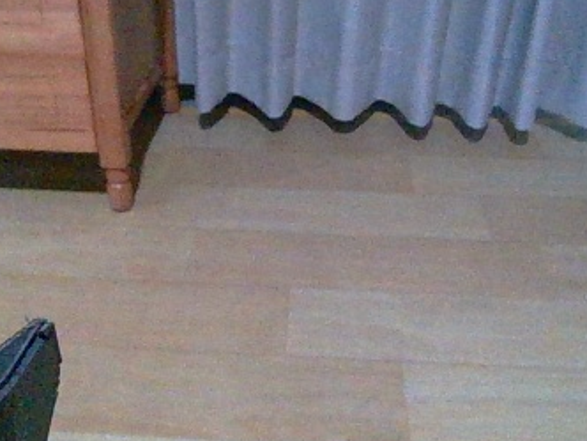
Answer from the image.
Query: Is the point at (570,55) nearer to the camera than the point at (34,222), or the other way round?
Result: The point at (34,222).
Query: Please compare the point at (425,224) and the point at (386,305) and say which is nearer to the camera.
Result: The point at (386,305).
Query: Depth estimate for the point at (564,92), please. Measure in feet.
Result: Approx. 4.2 feet.
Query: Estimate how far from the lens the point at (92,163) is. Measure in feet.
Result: Approx. 4.0 feet.
